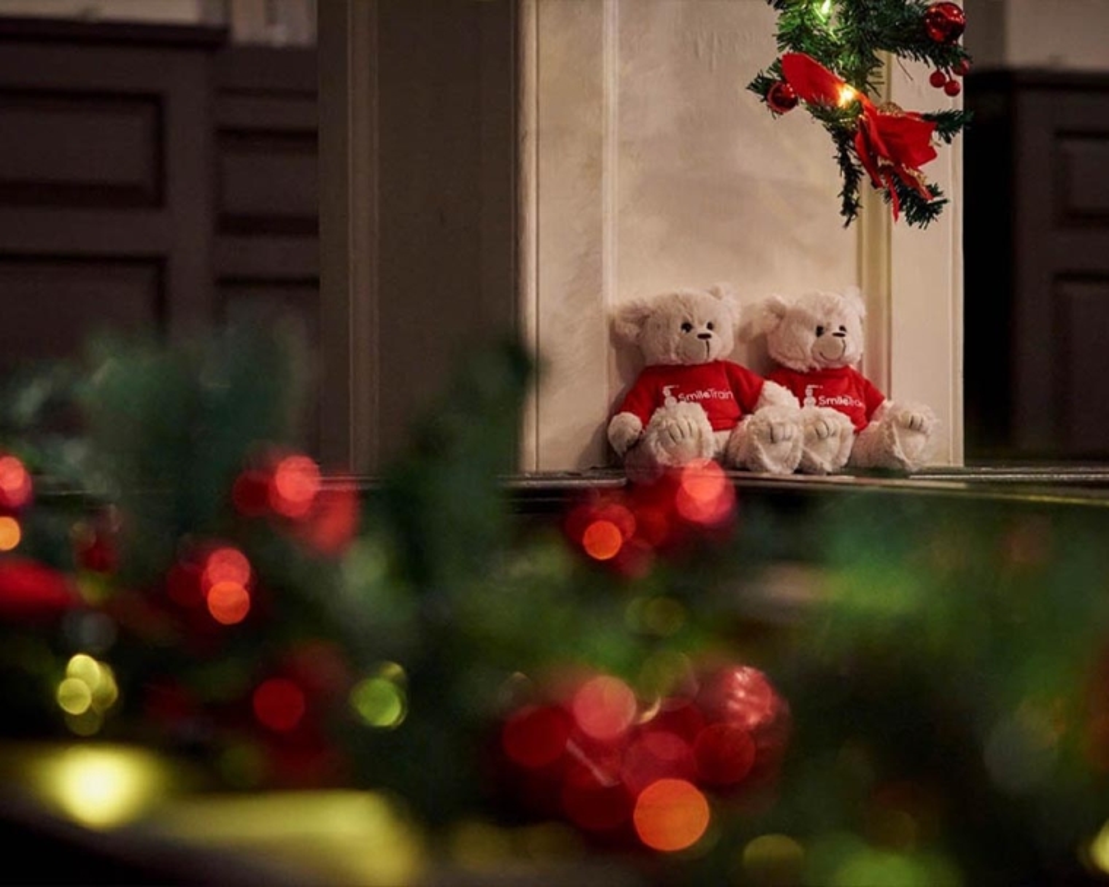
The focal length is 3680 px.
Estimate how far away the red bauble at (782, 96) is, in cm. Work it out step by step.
Edges: (773, 83), (793, 109)
Actual size ≈ 6.1 cm
Size in the image = sqrt((793 - 773)^2 + (109 - 83)^2) = 33 px
Depth = focal length * actual size / size in the image = 3680 * 6.1 / 33 = 680.2 cm
